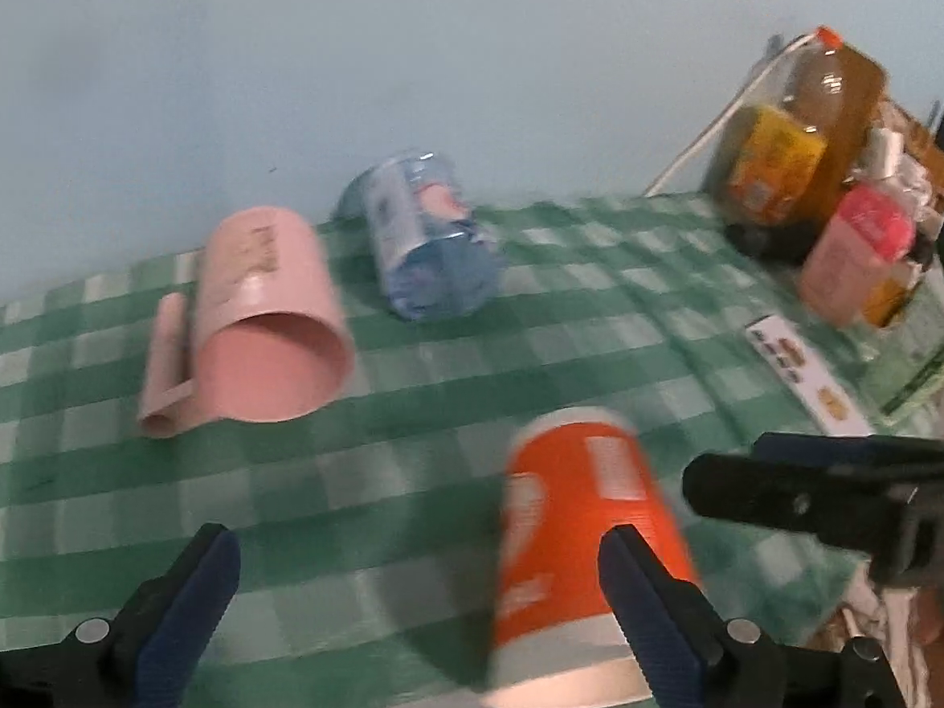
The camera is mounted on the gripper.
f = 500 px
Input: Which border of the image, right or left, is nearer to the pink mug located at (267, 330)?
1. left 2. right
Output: 1.
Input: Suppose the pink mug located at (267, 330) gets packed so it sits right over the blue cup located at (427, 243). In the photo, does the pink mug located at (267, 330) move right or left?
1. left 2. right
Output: 2.
